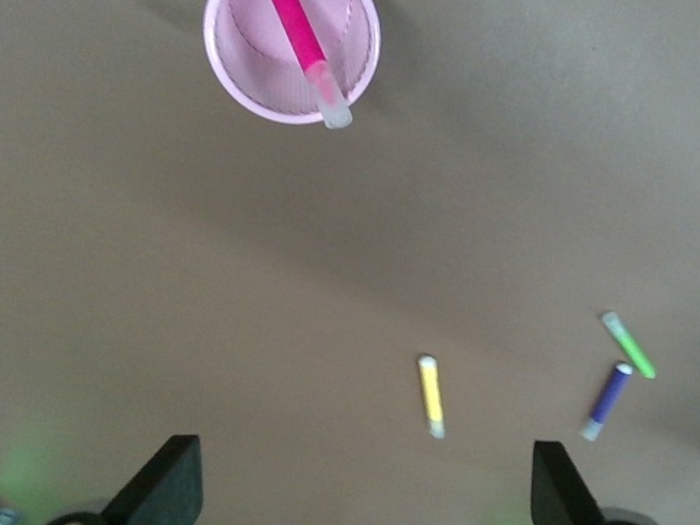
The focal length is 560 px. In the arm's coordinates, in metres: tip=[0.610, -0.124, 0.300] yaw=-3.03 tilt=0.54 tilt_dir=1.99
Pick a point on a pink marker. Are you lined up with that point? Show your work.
Pink marker: pixel (293, 16)
Going straight down, the gripper lands at: (309, 116)
Offset right in the picture ≈ -0.004 m
Offset up in the picture ≈ 0.081 m
Picture right, in the arm's axes = (cos(yaw), sin(yaw)) = (cos(-3.03), sin(-3.03)) = (-0.994, -0.111)
Picture up, in the arm's axes = (-sin(yaw), cos(yaw)) = (0.111, -0.994)
Move = offset right × picture right + offset up × picture up = -0.004 × (-0.994, -0.111) + 0.081 × (0.111, -0.994) = (0.013, -0.080) m
New position = tip + move = (0.610, -0.124) + (0.013, -0.080) = (0.623, -0.204) m
Length of the move = √(0.013² + (-0.080)²) = 0.081 m
Lined up (within 0.02 m)? 0.081 ≥ 0.02, so no
